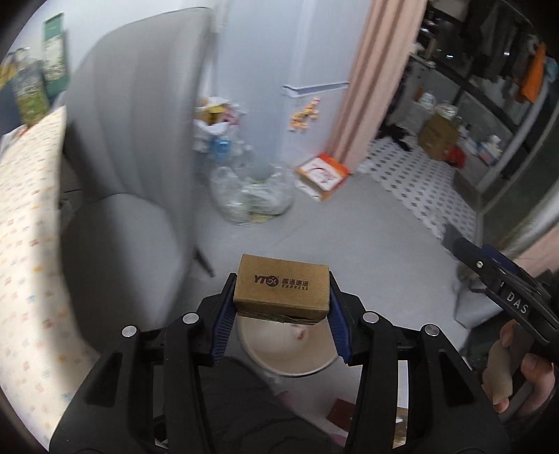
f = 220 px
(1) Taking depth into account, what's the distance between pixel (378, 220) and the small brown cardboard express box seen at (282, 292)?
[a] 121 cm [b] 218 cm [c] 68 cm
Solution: a
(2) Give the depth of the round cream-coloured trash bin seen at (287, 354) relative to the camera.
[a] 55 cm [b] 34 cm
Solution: a
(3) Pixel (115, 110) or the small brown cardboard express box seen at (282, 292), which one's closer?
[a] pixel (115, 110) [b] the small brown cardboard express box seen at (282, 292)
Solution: b
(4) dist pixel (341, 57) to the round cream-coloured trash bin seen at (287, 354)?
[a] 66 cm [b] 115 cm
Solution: b
